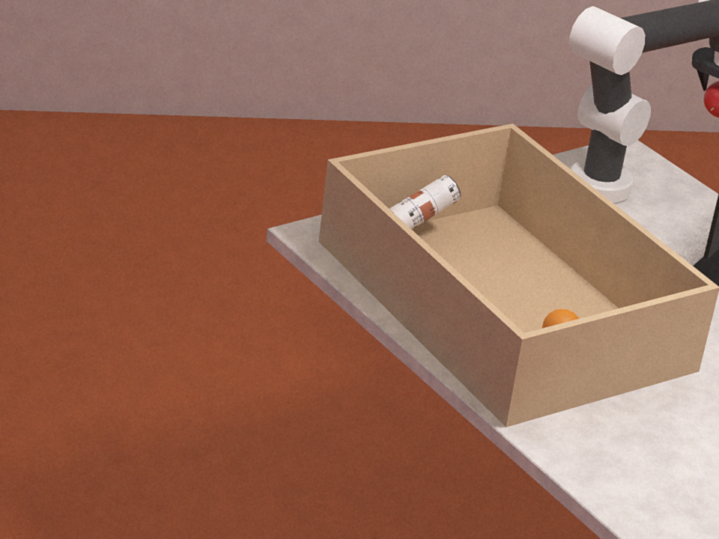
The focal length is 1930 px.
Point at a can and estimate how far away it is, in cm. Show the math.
Pixel: (428, 201)
Edges: (419, 190), (434, 215)
Size in the image = √((434 - 419)² + (215 - 190)²) = 29 px
Actual size ≈ 5.1 cm
Depth = focal length · actual size / size in the image = 1930 · 5.1 / 29 = 339.4 cm
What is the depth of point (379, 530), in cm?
426.9
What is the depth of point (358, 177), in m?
3.440
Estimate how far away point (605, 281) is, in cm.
341.8
